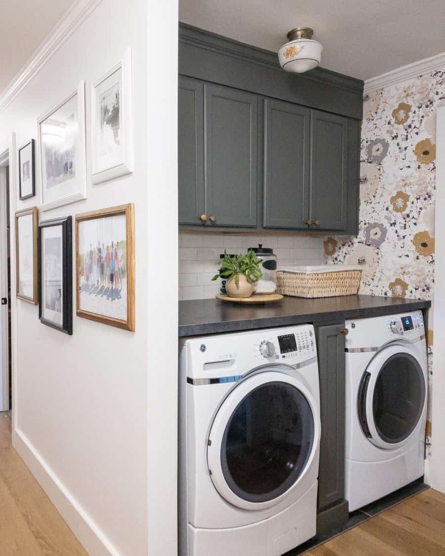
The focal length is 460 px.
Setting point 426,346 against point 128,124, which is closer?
point 128,124

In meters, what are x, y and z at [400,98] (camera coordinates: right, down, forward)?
(1.04, -1.05, 2.67)

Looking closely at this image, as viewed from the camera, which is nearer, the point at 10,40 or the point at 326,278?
the point at 10,40

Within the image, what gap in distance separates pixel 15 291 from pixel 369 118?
250 centimetres

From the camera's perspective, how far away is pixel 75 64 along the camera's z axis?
199cm

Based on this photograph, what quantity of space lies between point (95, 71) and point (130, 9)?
33cm

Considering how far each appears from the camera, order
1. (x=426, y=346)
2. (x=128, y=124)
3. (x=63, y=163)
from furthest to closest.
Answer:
(x=426, y=346) → (x=63, y=163) → (x=128, y=124)

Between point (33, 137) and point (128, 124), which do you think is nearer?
point (128, 124)

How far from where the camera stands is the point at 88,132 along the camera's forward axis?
1886mm

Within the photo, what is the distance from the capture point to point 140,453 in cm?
159

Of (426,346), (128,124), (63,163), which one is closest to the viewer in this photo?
(128,124)

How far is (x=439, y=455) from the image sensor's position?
2.51m

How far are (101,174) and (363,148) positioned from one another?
1822 millimetres

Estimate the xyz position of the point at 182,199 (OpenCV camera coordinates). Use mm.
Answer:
(-192, -377, 2203)

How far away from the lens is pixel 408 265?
2652mm

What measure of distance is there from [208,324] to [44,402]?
4.20 feet

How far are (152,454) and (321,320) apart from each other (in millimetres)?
966

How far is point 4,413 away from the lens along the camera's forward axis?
354 centimetres

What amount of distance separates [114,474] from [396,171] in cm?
222

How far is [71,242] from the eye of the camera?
210 cm

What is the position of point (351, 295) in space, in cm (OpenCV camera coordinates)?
(81, 11, 287)

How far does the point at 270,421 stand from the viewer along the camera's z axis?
1821 mm

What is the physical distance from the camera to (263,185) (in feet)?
8.16
